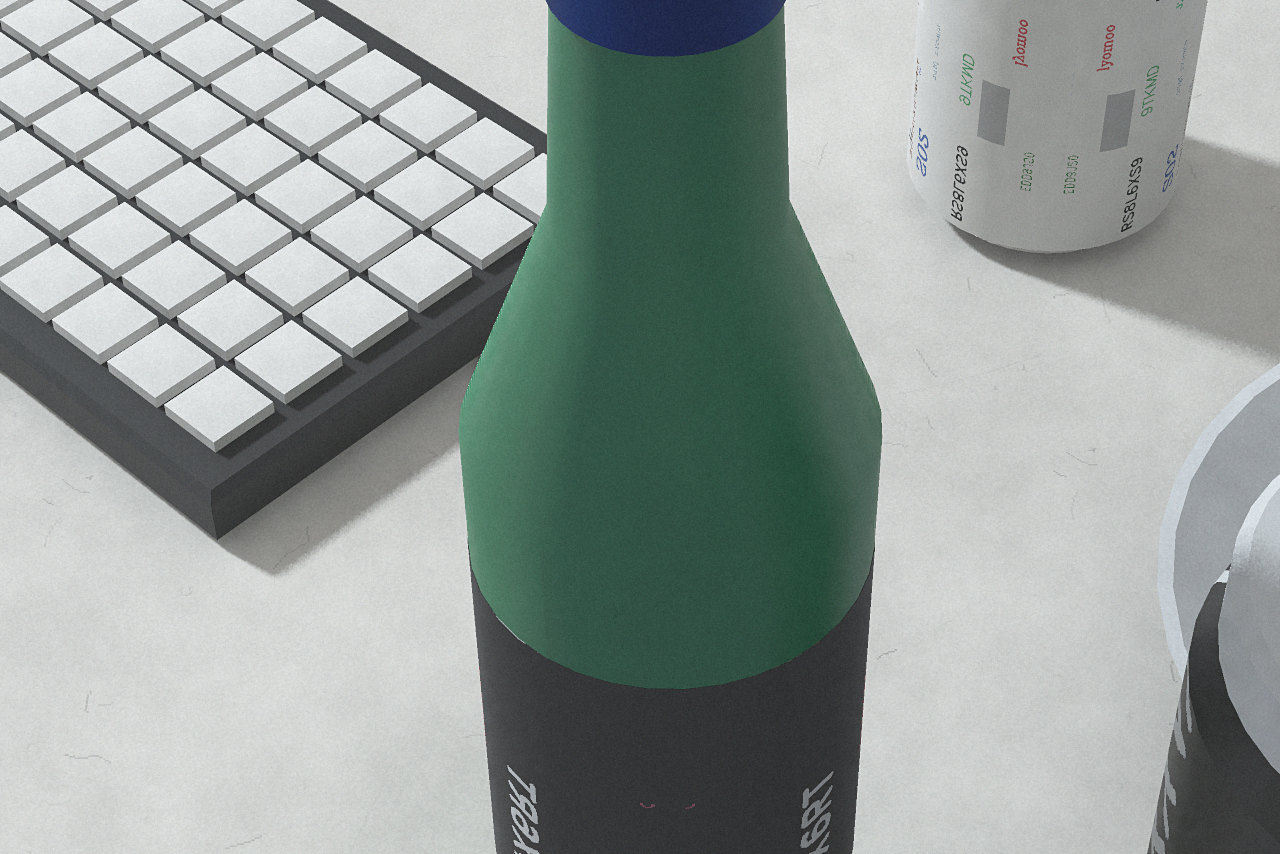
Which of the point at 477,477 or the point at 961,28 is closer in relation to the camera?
the point at 477,477

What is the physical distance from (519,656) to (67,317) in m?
0.224

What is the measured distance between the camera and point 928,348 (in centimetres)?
58.4

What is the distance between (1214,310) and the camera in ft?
1.940

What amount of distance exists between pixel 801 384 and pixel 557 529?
38 millimetres

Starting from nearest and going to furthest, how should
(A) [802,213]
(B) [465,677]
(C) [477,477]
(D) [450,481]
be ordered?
(C) [477,477] < (B) [465,677] < (D) [450,481] < (A) [802,213]

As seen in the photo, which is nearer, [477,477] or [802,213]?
[477,477]

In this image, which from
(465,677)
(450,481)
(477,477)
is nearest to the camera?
(477,477)

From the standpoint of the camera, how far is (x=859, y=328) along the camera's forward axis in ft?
1.932

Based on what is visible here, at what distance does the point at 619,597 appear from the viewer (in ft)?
1.177

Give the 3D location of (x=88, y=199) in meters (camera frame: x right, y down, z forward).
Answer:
(-0.124, -0.051, 0.597)

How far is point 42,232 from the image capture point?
59.0 cm

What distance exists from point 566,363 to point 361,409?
21.9 centimetres

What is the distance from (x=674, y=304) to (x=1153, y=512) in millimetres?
237

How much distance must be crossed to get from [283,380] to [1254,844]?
272 millimetres

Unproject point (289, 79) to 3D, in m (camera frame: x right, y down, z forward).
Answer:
(-0.083, -0.082, 0.627)

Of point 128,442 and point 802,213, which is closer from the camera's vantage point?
point 128,442

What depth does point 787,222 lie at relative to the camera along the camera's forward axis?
1.130 ft

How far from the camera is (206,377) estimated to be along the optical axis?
55.7 centimetres

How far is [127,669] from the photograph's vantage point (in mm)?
524

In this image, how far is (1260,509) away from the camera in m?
0.348

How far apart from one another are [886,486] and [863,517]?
18.6 centimetres

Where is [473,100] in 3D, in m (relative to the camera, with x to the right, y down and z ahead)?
(-0.039, -0.077, 0.625)
